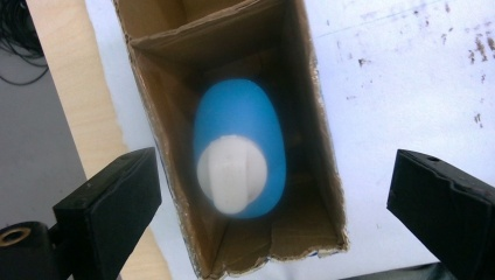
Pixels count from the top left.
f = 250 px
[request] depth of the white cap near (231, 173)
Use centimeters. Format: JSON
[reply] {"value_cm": 10.7}
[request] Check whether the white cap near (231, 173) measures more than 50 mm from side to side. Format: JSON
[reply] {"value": false}
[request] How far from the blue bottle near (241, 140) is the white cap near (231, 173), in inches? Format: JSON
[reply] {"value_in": 0.7}
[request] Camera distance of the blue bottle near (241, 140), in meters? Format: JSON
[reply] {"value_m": 0.117}
